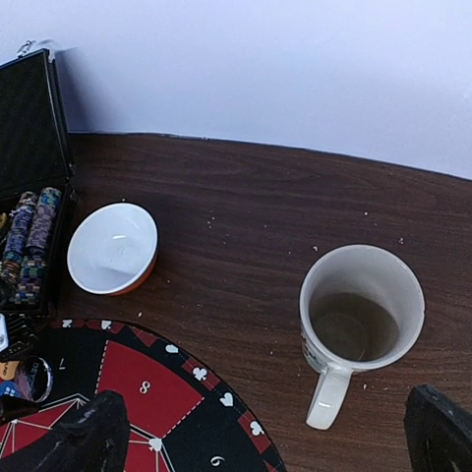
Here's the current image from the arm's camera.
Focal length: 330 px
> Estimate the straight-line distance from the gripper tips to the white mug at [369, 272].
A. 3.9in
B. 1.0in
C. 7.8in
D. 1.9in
C.
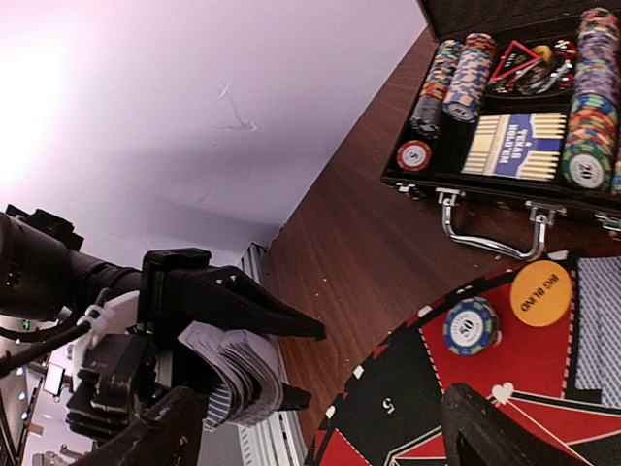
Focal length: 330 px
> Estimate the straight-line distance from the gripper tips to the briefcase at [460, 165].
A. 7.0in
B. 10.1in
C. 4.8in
B.
